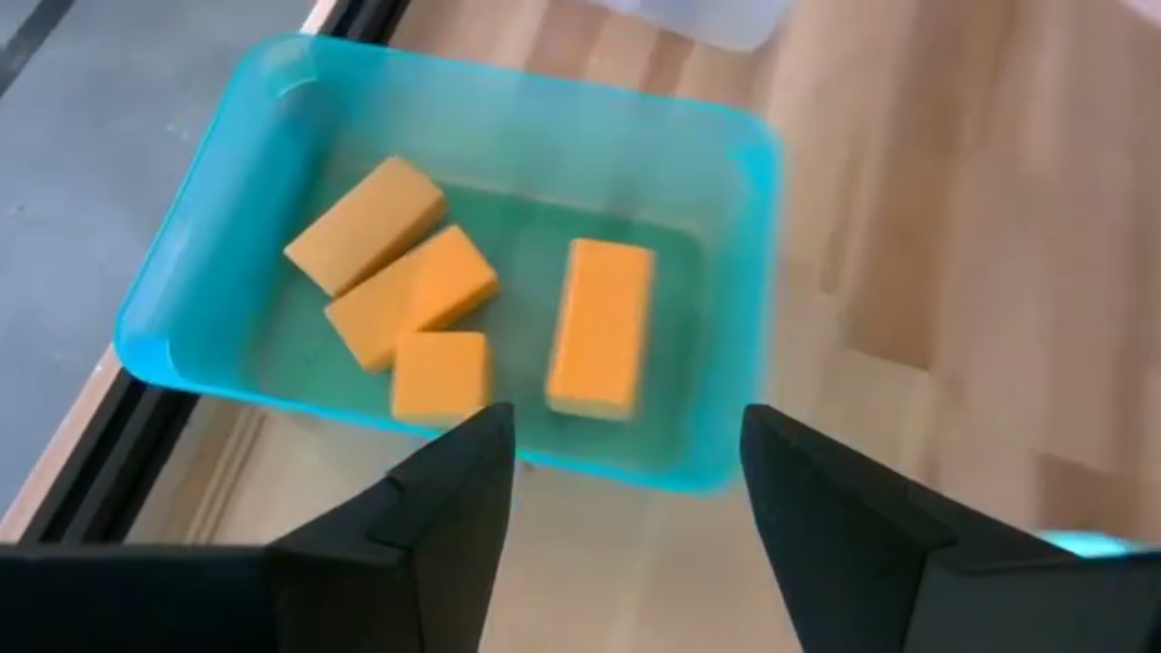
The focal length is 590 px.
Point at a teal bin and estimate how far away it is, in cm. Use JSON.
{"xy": [182, 272], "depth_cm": 18.3}
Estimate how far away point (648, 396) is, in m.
0.228
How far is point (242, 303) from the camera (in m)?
0.215
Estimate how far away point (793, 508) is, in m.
0.087
